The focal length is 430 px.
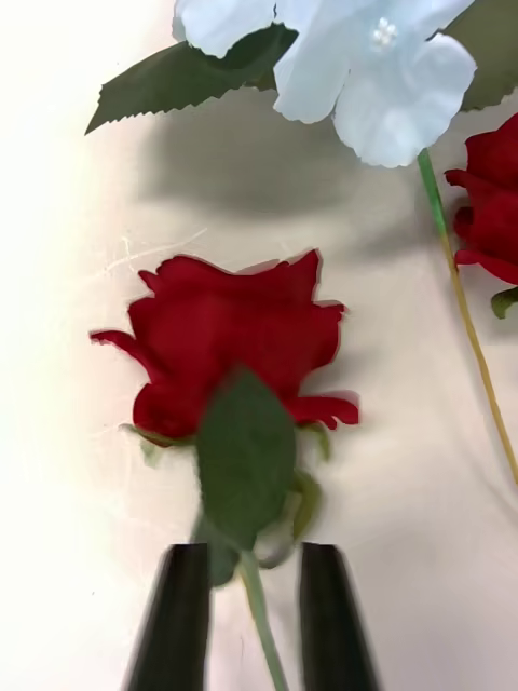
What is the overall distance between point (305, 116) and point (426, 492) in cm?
16.2

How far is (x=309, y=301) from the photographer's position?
181 millimetres

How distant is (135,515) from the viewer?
185 millimetres

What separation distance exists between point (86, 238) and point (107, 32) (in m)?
0.094

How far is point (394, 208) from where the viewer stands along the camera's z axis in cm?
19.2

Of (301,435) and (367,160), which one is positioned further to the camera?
(301,435)

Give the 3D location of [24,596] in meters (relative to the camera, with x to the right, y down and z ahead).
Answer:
(-0.101, 0.110, 0.183)

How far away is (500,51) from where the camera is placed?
0.184 meters

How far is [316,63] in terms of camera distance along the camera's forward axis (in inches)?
4.26

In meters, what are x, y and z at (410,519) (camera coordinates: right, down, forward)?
(0.069, 0.078, 0.189)

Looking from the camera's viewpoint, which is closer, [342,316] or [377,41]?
[377,41]

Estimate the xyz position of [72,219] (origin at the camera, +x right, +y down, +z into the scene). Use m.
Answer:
(-0.082, -0.056, 0.187)

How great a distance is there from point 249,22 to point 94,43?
10.3cm

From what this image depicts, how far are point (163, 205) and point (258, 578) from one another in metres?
0.170

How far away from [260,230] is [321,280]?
0.115ft

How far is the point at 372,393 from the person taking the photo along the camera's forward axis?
190mm

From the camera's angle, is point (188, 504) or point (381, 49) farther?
point (188, 504)

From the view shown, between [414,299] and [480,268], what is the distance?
34 millimetres

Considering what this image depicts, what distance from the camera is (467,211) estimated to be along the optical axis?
0.187 m

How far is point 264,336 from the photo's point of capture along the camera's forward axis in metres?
0.157

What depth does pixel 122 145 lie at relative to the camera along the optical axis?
0.618 feet
